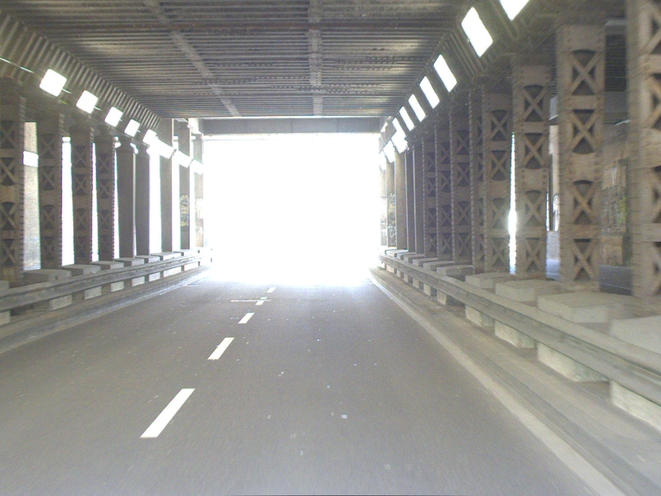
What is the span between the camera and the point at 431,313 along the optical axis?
24.3 metres

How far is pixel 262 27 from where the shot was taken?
894 inches

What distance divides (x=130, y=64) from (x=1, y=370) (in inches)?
511

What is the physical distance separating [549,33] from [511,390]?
588 cm

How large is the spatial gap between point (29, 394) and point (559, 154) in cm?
783

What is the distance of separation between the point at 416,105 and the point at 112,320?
510 inches

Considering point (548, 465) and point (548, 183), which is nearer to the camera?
point (548, 465)

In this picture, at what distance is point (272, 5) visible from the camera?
20.3m

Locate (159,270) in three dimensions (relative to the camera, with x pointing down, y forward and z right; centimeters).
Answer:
(58, 3660, -441)

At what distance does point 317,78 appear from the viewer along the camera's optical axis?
30238 mm

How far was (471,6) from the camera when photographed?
810 inches

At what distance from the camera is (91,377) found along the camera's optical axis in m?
14.4

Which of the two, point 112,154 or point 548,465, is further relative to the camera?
point 112,154

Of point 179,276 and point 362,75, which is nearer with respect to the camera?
point 362,75

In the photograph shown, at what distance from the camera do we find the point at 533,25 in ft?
58.8

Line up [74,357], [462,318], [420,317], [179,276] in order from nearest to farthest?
[74,357] < [462,318] < [420,317] < [179,276]

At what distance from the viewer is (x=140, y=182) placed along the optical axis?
37.1 meters

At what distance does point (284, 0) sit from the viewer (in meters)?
19.7

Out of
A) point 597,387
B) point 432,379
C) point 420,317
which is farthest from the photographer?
point 420,317

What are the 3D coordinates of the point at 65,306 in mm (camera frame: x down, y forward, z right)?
(996, 24206, -4534)

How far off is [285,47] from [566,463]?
55.7 feet

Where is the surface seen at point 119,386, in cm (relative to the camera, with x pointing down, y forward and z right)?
(133, 1373, -205)

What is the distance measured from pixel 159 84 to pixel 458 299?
1053 cm
